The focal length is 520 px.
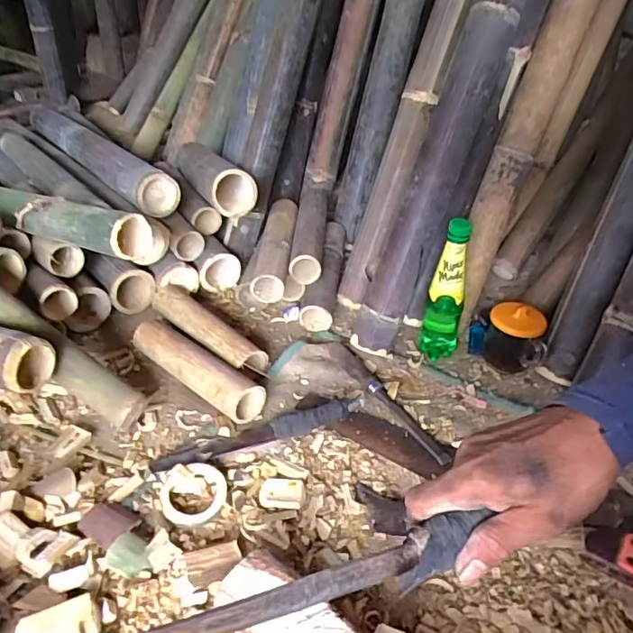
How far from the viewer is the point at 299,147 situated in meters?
1.074

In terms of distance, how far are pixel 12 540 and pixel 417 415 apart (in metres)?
0.486

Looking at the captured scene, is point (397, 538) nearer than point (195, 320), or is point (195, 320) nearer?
point (397, 538)

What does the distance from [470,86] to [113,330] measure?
627mm

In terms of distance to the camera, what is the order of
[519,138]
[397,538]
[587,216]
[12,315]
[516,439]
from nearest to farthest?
1. [516,439]
2. [397,538]
3. [12,315]
4. [519,138]
5. [587,216]

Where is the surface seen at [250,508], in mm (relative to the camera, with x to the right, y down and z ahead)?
(-74, 213, 583)

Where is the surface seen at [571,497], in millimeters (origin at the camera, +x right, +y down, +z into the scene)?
(156, 111, 322)

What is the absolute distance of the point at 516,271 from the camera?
3.201 feet

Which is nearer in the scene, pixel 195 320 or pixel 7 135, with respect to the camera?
pixel 195 320

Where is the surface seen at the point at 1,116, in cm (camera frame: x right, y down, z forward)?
(-90.9, -57.6, 151.1)

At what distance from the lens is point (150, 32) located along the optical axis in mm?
1986

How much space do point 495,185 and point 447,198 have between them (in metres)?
0.080

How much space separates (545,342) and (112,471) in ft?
1.964

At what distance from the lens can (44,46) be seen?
1.535m

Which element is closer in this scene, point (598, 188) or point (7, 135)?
point (598, 188)

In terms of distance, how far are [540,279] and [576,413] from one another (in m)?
0.596

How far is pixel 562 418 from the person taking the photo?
0.347 meters

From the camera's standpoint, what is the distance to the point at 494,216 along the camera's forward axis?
2.509ft

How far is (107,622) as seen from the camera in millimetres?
478

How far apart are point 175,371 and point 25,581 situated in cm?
29.6

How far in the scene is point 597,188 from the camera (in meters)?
0.897

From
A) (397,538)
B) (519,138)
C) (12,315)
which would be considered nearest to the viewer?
(397,538)

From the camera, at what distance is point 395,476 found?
0.630 m
